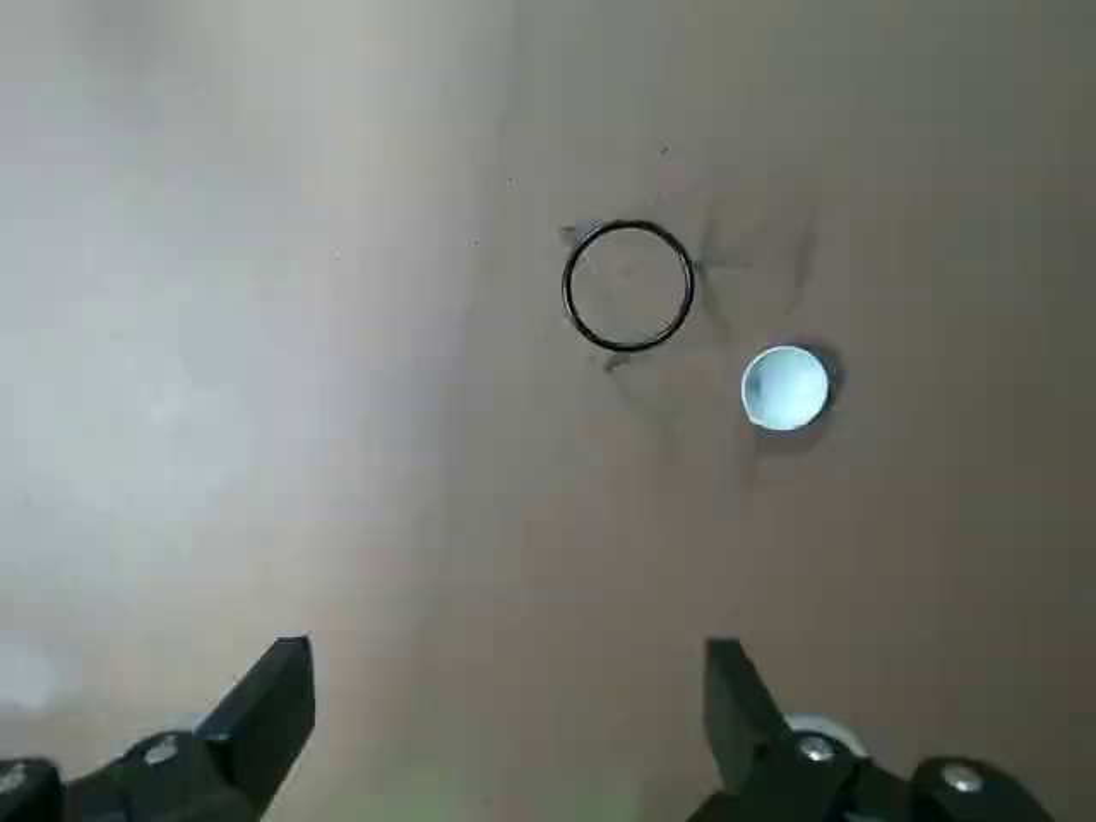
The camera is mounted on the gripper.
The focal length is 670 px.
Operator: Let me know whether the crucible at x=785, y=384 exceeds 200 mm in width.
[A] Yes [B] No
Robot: [B]
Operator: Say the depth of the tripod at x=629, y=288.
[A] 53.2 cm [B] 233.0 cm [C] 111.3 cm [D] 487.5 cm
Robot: [A]
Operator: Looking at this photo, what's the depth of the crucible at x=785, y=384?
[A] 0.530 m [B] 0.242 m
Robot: [A]
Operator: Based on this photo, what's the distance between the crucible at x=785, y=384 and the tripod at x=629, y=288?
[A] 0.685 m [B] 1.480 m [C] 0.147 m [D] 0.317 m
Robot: [C]
